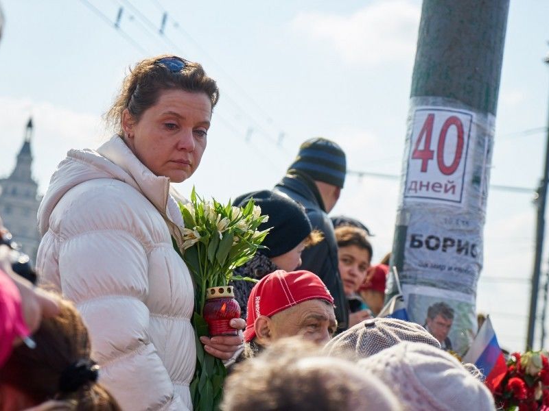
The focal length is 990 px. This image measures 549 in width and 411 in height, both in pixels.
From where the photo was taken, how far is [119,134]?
4219 mm

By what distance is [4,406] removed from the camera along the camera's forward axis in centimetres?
209

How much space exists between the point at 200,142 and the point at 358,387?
8.31 ft

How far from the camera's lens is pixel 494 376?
20.4 ft

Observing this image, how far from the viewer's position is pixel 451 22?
5535mm

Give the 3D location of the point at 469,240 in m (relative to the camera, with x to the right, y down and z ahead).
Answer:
(1.13, 0.21, 5.75)

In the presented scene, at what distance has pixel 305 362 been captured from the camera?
1.80 m

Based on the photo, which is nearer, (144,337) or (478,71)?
(144,337)

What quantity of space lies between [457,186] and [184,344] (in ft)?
8.02

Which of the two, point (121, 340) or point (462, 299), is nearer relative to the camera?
point (121, 340)

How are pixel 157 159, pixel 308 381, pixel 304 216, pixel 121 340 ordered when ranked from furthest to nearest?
pixel 304 216 → pixel 157 159 → pixel 121 340 → pixel 308 381

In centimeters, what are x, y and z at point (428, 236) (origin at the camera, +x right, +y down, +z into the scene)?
(89, 18, 573)

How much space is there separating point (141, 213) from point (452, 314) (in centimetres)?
260

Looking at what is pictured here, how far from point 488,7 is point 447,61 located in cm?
38

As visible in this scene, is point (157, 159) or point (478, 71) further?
point (478, 71)

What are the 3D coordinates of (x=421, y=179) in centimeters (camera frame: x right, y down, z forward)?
(85, -15, 574)

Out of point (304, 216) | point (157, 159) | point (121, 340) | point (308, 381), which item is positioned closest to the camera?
point (308, 381)

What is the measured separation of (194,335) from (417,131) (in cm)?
239

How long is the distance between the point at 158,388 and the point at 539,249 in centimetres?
1921

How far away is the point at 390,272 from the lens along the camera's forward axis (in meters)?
5.97

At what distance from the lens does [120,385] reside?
3456mm

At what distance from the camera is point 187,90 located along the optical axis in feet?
13.7

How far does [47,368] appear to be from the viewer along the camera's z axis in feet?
6.81
